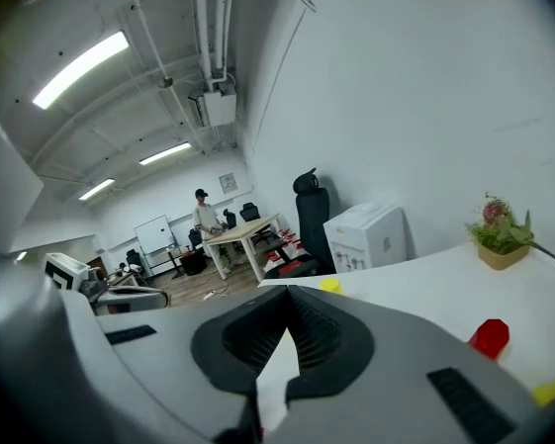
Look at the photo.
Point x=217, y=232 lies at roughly 272.3 cm from the camera.
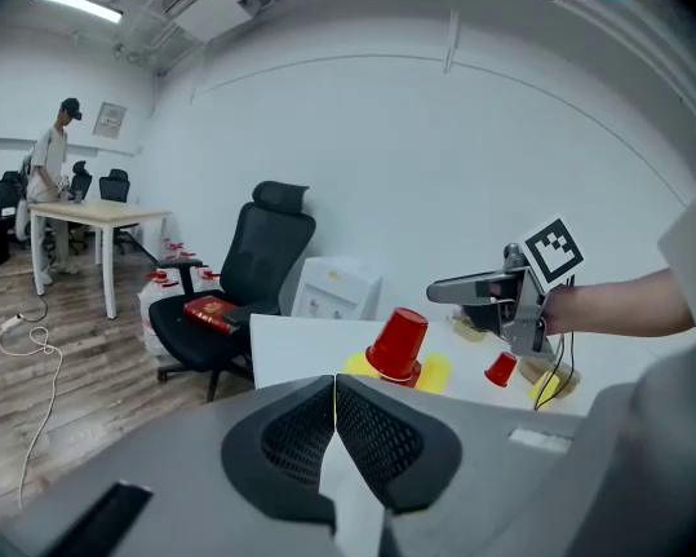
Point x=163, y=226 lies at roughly 154.7 cm from the camera.
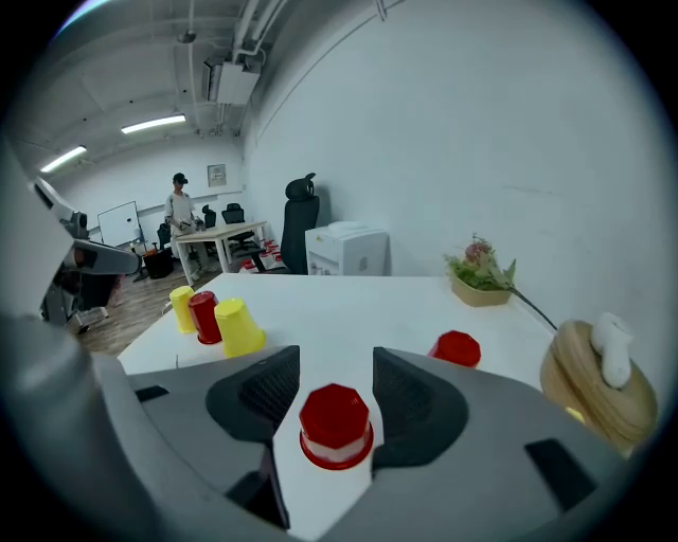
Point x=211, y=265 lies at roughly 257.5 cm from the camera.
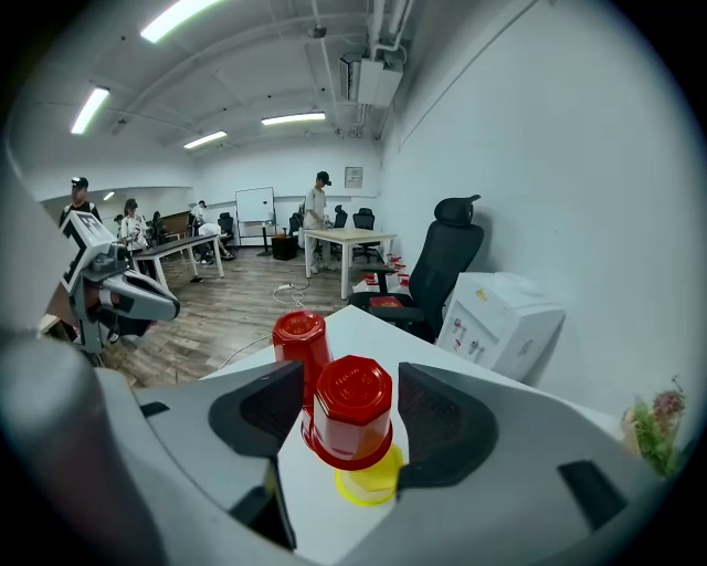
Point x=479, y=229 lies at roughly 61.0 cm from the camera.
